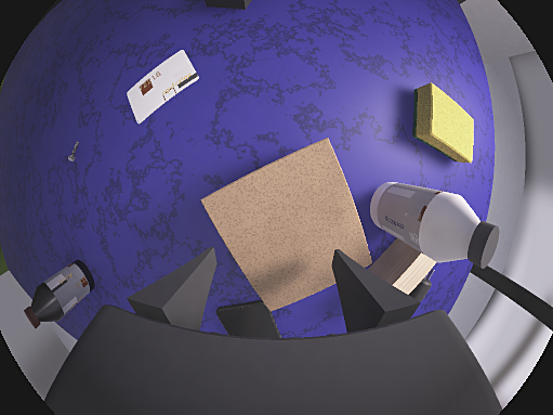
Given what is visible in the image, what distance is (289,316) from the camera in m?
0.22

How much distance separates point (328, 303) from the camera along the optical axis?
0.718 feet

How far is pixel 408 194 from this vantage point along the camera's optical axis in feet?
0.46

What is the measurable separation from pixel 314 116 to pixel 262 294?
0.17 meters

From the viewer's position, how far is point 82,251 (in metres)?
0.18

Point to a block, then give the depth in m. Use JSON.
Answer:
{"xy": [403, 266], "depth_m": 0.169}

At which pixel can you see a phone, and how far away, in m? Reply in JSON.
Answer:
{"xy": [248, 320], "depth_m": 0.208}

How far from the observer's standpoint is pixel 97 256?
0.19 m

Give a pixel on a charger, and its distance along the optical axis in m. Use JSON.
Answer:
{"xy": [422, 287], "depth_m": 0.188}

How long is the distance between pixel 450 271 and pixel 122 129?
0.56 m

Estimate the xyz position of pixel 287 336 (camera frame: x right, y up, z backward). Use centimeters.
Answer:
(1.6, -18.7, -22.9)

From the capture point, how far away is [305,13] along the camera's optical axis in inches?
5.48

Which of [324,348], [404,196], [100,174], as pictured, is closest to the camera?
[324,348]

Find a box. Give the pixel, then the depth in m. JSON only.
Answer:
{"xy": [290, 224], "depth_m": 0.117}

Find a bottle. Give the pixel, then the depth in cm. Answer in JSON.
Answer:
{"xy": [434, 223], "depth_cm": 10.0}

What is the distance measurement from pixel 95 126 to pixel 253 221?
0.26m

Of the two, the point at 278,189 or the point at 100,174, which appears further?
the point at 100,174

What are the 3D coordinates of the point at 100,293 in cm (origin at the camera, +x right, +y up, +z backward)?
(-30.9, -14.9, -20.1)

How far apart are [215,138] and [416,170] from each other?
0.774ft

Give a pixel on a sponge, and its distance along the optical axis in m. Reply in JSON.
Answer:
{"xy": [443, 124], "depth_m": 0.143}

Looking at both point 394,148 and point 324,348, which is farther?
point 394,148

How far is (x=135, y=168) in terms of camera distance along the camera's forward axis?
6.64 inches

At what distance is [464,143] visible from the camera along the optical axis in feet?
0.49
